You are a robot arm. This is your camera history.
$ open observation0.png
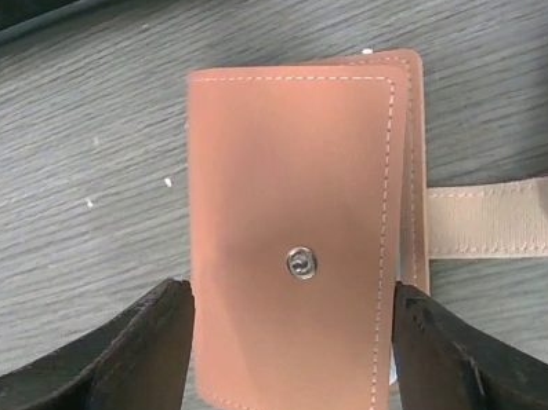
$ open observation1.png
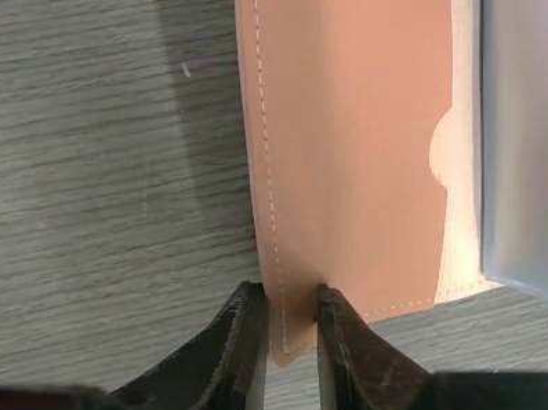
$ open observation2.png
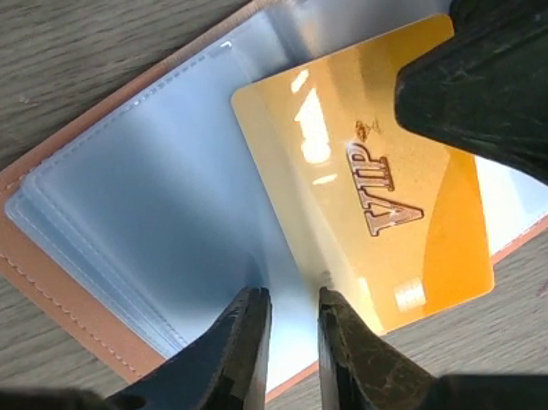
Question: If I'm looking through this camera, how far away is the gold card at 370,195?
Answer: 5.5 in

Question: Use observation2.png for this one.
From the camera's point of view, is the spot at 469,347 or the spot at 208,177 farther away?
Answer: The spot at 469,347

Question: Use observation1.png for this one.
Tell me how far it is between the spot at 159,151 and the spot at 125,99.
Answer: 0.7 in

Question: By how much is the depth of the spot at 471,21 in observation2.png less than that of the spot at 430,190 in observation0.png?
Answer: 1.5 in

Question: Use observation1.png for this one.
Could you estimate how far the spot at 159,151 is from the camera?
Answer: 6.1 in

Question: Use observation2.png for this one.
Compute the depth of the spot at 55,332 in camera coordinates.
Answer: 5.7 in

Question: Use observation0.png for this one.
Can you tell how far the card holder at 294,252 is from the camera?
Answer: 5.8 in

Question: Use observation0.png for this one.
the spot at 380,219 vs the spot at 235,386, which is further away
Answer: The spot at 235,386

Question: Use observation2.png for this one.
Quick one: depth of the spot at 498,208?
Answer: 6.2 in

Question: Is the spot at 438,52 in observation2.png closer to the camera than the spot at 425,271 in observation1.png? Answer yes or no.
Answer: Yes

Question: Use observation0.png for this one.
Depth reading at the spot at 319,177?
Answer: 5.6 in

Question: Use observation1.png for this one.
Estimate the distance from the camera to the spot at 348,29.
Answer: 5.2 in

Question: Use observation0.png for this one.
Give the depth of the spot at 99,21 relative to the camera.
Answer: 7.7 in

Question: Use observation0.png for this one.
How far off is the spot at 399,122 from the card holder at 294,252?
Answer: 1.8 in

